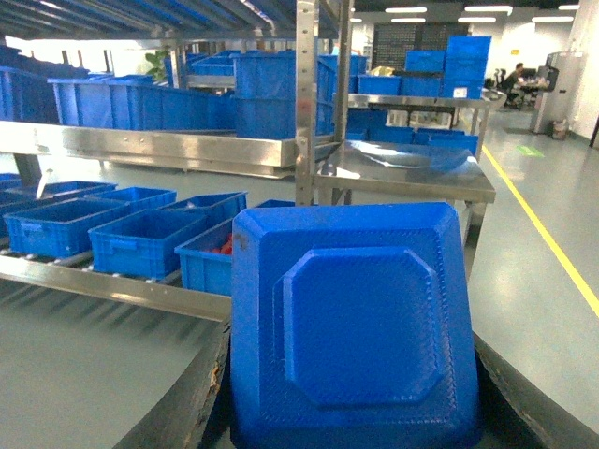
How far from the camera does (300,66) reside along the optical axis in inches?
40.86

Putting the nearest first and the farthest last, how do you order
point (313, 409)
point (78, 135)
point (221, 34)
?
point (313, 409), point (78, 135), point (221, 34)

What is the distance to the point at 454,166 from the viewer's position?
1.322 m

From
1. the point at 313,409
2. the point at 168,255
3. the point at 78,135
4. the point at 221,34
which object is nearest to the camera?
the point at 313,409

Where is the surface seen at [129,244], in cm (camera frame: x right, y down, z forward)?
(-65.3, 3.8, 137.0)

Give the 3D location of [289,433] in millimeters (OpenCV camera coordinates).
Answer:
(-4, 35, 67)

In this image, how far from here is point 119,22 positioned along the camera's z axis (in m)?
1.834

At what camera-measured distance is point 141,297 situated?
1370 millimetres

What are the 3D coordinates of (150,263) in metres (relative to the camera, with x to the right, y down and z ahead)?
(-0.579, 0.107, 1.375)

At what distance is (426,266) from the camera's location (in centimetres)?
6.8

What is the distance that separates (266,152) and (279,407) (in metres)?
1.010

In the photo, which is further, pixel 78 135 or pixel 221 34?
pixel 221 34

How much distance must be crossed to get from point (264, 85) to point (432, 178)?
2.477ft

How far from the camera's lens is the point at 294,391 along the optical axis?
0.066 meters

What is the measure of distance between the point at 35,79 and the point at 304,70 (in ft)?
3.105

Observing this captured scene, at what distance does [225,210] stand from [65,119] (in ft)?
2.647

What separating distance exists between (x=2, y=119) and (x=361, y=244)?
1.602 metres

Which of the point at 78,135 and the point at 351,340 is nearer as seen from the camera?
the point at 351,340

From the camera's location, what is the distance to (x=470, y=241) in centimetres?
110.8

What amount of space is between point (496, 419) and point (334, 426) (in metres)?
0.029

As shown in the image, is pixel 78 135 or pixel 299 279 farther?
pixel 78 135

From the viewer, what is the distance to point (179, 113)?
1.364 metres

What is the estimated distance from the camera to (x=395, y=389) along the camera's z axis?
6.7 cm
